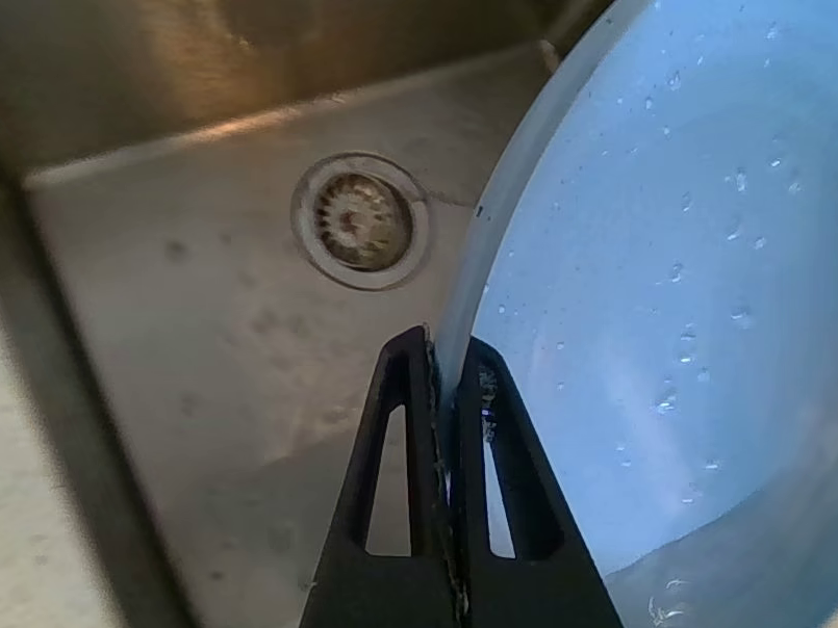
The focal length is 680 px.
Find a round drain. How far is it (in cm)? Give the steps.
Pixel: (357, 211)
Edge pixels: (293, 221), (428, 221)
Size in the image = 428 - 293 = 135 px
Actual size ≈ 11.9 cm
Distance = focal length × actual size / size in the image = 680 × 11.9 / 135 = 59.9 cm
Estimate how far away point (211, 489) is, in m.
0.495
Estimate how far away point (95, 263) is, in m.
0.512
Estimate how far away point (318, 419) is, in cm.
52.6
